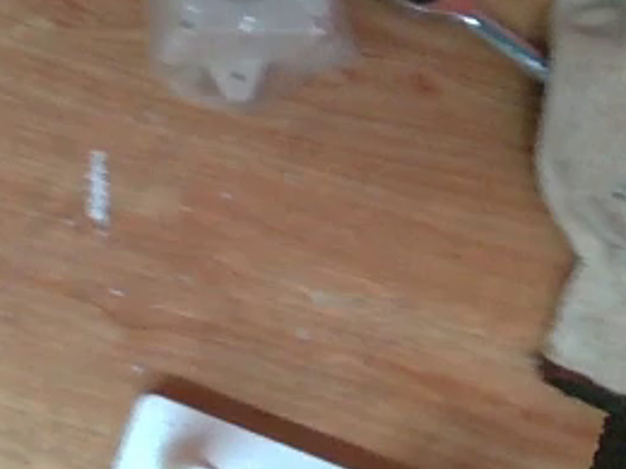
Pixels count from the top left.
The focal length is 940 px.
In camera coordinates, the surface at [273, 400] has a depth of 34.5 cm.
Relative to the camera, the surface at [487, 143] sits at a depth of 38.1 cm.
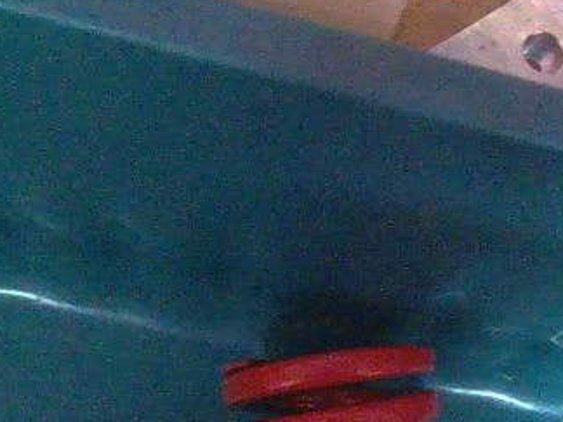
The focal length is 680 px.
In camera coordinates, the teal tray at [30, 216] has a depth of 8.6 cm.
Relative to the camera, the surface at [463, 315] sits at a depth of 8.6 cm.
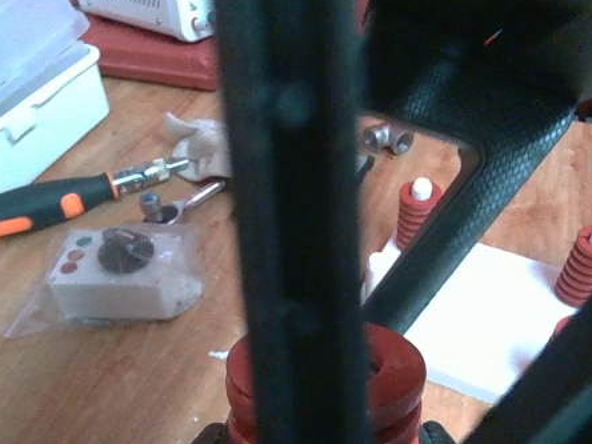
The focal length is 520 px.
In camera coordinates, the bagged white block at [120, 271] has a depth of 36.4 cm.
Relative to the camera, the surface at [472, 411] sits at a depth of 31.0 cm.
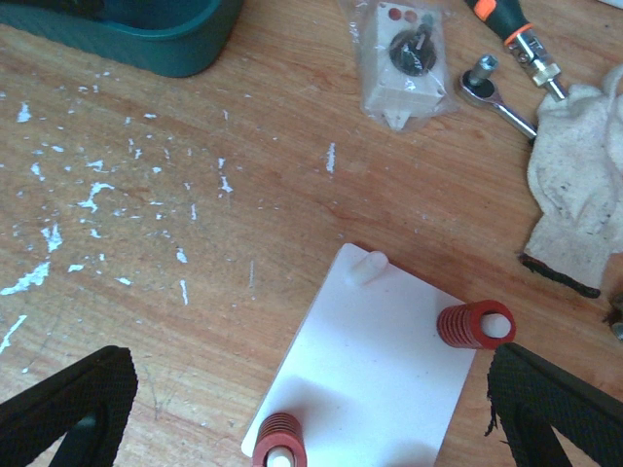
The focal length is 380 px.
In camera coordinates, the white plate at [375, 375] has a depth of 26.1 cm.
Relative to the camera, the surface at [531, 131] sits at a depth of 32.6 cm.
